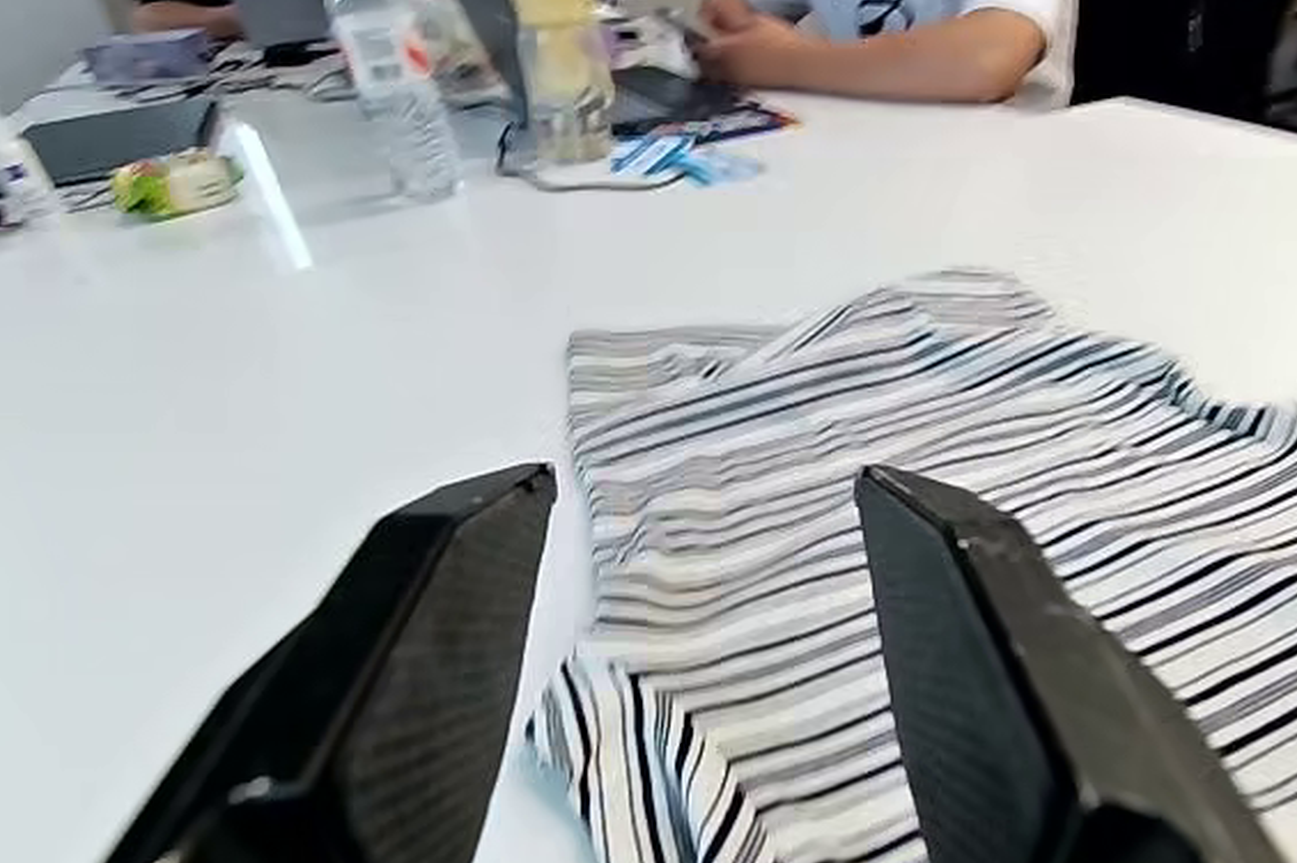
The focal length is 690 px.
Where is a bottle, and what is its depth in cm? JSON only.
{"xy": [370, 14], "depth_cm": 55.8}
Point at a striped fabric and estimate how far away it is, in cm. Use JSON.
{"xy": [1263, 554], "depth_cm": 27.3}
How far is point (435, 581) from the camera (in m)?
0.07
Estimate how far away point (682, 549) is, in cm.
29.1
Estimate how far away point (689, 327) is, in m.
0.44
